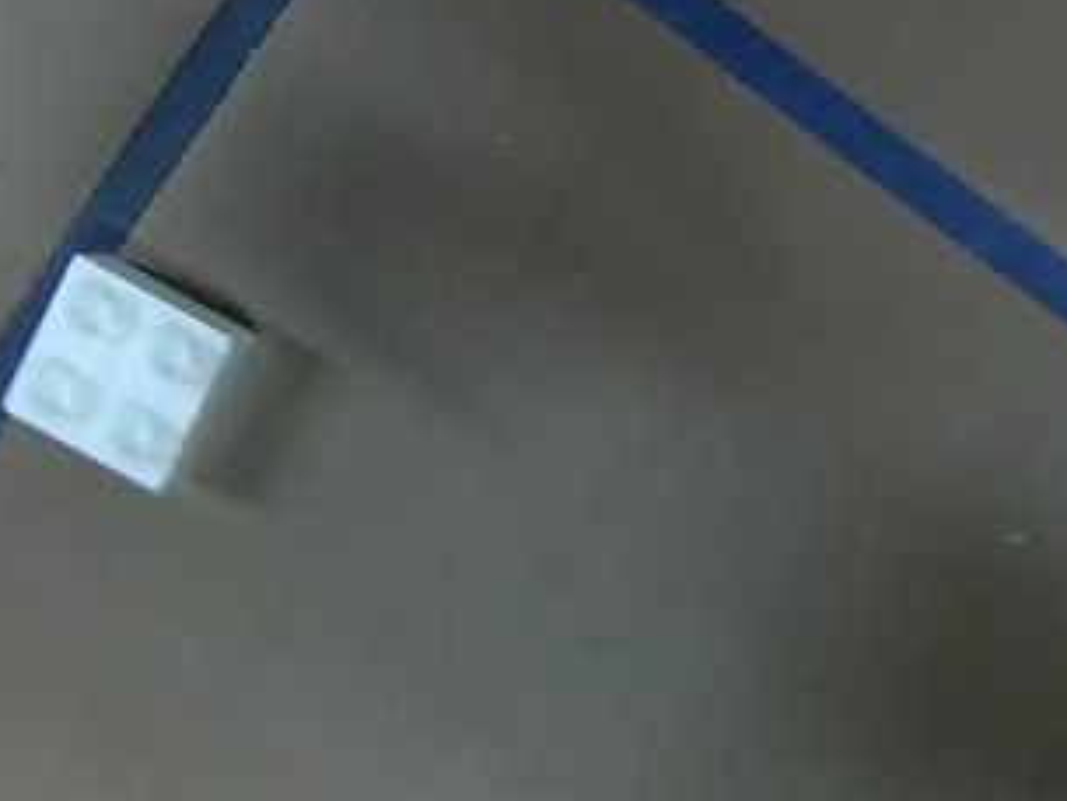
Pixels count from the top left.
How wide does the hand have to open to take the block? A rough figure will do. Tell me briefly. A gripper closing on the block needs an opening of about 3 cm.
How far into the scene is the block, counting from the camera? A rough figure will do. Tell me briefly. Along the camera's viewing axis, the block is 30 cm out.
